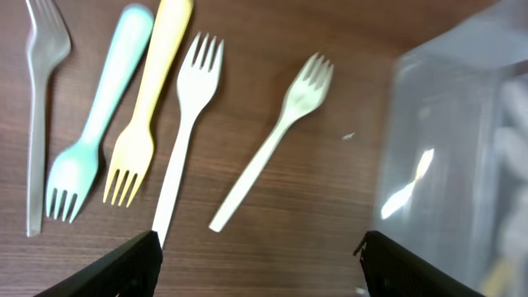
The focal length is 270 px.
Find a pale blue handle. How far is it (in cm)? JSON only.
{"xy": [133, 32], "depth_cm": 18.5}
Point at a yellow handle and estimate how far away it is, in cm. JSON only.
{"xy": [160, 49], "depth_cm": 18.9}
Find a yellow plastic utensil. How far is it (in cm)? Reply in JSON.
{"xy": [134, 143], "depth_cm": 18.7}
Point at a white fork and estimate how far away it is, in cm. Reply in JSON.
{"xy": [199, 77], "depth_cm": 18.9}
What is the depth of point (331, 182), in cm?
23.3
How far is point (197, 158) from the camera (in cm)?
20.4
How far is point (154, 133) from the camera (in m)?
0.20
